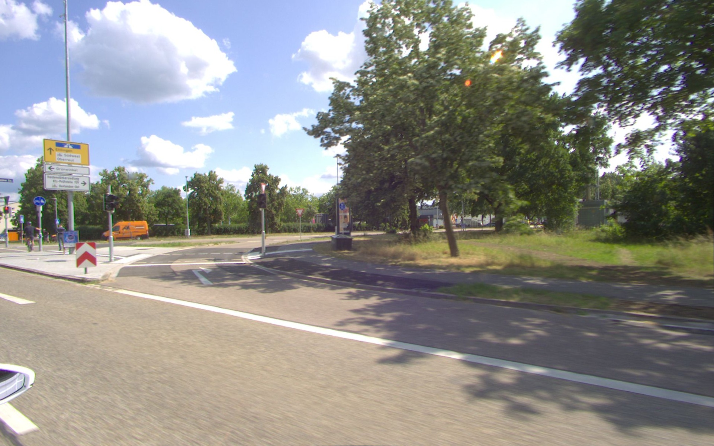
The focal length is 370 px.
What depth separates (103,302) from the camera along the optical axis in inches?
298

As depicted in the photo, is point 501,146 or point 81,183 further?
point 81,183

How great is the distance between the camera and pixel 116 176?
50.4 m

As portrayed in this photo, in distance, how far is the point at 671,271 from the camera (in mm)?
11376

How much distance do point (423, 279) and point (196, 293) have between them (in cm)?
598

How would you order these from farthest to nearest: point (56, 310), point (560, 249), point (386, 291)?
point (560, 249) > point (386, 291) > point (56, 310)

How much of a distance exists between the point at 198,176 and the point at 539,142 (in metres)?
54.8

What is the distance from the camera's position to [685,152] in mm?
22140

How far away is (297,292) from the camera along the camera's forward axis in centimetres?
899

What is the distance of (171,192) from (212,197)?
247 inches

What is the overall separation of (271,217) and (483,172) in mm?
55534

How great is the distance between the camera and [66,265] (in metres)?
14.1

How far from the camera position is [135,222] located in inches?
1792

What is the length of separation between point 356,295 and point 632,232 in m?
26.8

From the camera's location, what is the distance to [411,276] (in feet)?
36.1

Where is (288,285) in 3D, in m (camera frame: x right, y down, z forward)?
(-1.91, 1.48, 10.12)

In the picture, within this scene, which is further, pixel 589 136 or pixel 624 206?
pixel 624 206

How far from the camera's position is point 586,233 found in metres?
31.9

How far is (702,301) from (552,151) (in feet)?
82.7

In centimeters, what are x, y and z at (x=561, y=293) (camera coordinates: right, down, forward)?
(462, 138, 828)

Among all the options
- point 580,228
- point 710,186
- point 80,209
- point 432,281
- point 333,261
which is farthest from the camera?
point 80,209

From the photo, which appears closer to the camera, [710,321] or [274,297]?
[710,321]

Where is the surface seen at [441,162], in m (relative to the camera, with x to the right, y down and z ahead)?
(2.98, -2.27, 12.86)
